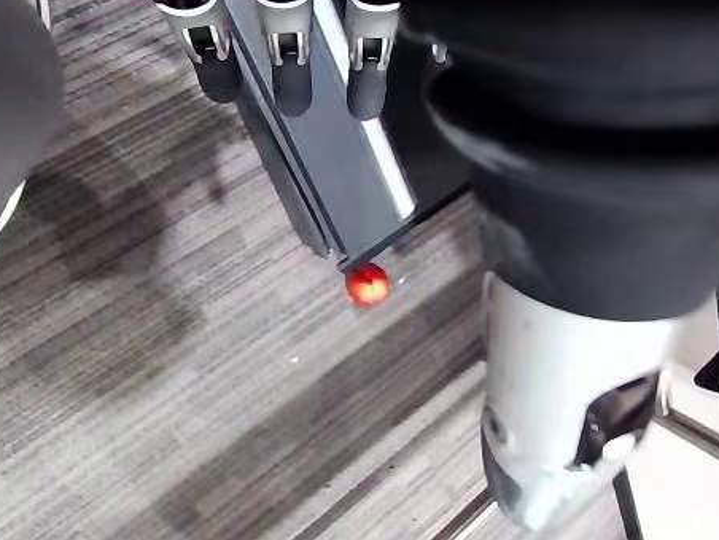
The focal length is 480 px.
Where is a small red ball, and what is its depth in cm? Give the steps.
Location: (368, 287)
Opposite edges: (347, 295), (387, 275)
Apparent span = √((387 − 347)² + (295 − 275)²) = 45 px
Real span ≈ 6.2 cm
Distance = focal length × real span ÷ apparent span = 480 × 6.2 ÷ 45 = 66.1 cm
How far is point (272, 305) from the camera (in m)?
0.666
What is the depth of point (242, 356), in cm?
66.1
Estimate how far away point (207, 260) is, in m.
0.618
